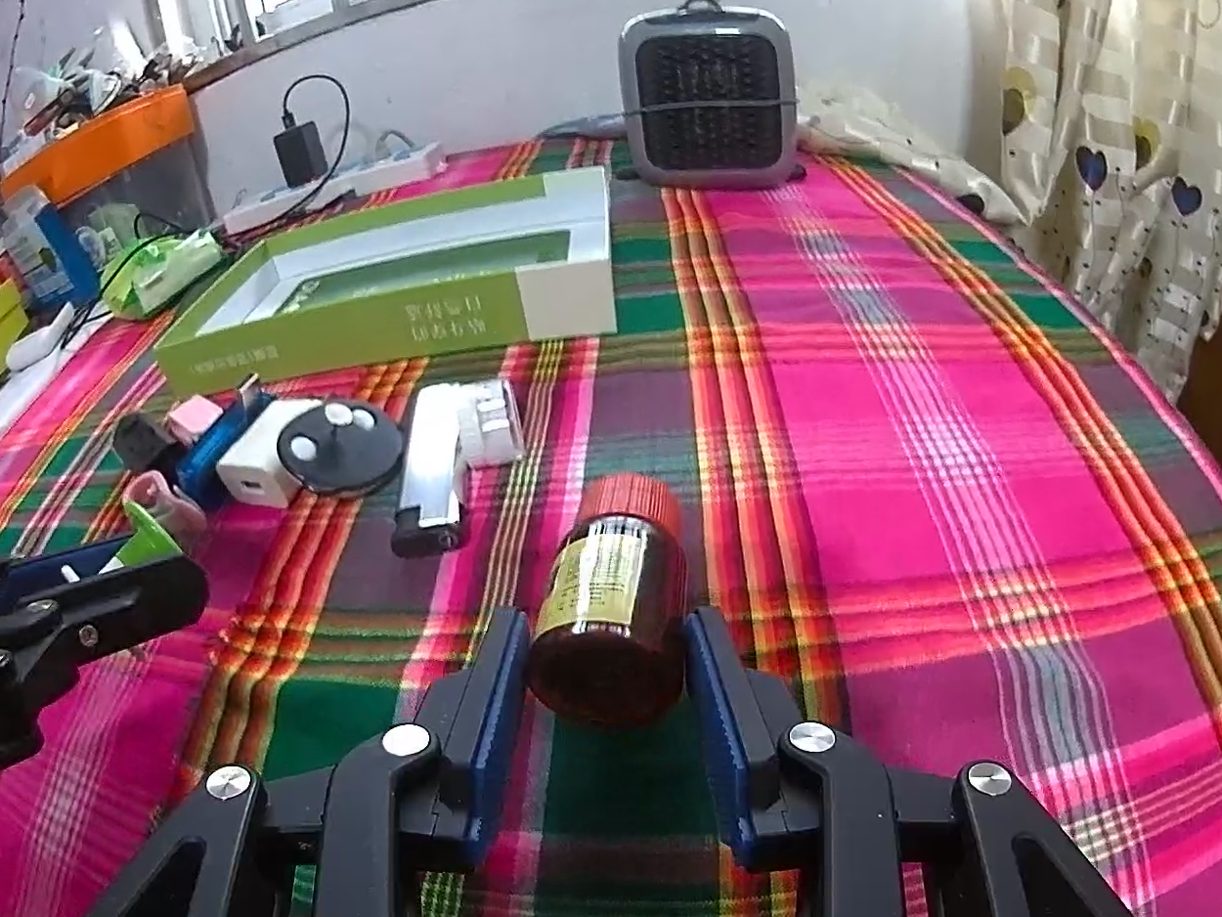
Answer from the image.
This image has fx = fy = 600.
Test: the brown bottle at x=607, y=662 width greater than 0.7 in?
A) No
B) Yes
B) Yes
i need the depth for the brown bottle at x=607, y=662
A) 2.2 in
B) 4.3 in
B) 4.3 in
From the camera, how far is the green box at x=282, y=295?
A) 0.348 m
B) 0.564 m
A) 0.348 m
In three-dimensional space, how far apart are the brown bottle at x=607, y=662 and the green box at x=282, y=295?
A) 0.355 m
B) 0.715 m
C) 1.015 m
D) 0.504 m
A) 0.355 m
